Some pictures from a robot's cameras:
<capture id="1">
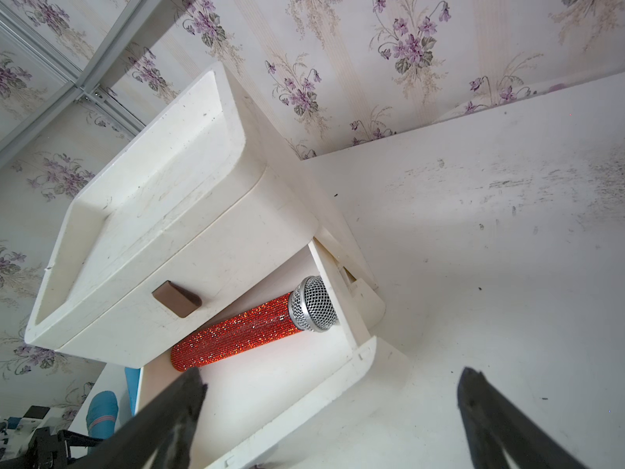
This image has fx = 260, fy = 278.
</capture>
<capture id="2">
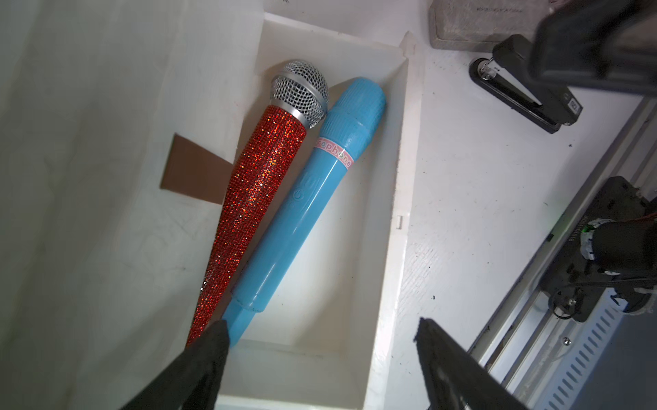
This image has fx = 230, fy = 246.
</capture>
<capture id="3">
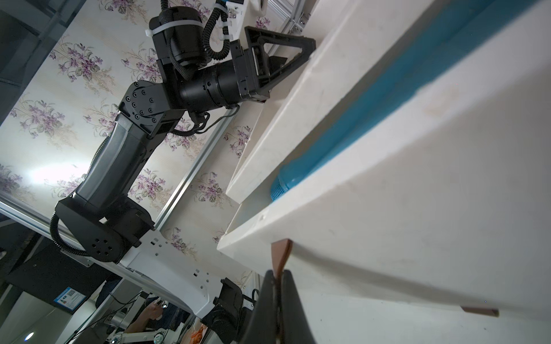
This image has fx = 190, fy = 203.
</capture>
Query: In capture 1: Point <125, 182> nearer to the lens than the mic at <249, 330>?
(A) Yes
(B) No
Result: (B)
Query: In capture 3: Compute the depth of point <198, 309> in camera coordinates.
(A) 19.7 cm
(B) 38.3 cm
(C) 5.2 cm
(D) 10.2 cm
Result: (B)
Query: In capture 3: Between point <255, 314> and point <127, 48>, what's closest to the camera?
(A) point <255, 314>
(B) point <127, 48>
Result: (A)
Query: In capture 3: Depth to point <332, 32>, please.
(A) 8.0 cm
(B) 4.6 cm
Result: (A)
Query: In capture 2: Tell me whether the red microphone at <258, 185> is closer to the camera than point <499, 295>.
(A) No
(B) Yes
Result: (B)
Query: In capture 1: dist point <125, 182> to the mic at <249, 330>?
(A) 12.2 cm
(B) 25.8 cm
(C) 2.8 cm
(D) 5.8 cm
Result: (B)
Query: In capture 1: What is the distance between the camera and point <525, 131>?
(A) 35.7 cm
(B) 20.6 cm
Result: (A)
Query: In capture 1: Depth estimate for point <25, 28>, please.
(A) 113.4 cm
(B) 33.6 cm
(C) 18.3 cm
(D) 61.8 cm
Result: (D)
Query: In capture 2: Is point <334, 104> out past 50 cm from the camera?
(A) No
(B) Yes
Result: (A)
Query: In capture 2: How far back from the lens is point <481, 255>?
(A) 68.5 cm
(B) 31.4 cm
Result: (B)
